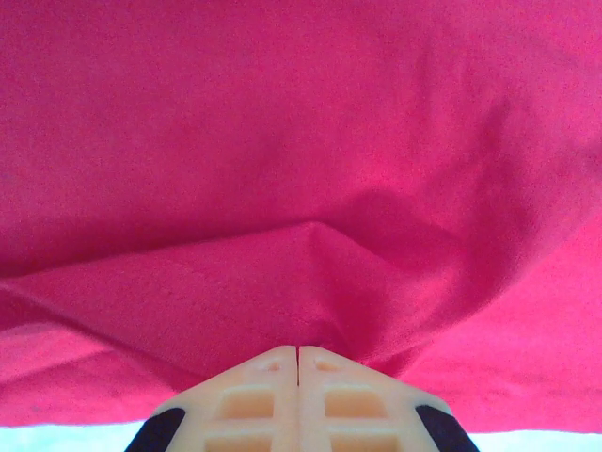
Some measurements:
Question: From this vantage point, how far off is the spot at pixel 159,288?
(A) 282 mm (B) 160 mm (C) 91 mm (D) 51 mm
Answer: (C) 91 mm

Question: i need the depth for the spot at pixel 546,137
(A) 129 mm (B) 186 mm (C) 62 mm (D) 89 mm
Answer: (D) 89 mm

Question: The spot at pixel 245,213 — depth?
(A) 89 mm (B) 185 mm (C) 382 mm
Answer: (A) 89 mm

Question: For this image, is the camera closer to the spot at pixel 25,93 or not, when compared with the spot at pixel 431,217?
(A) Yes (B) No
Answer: (A) Yes

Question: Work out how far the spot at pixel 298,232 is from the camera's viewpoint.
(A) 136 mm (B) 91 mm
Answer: (B) 91 mm

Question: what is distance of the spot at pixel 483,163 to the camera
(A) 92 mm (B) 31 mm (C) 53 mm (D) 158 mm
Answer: (A) 92 mm

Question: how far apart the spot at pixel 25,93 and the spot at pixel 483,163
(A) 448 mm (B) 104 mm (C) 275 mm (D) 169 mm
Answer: (B) 104 mm

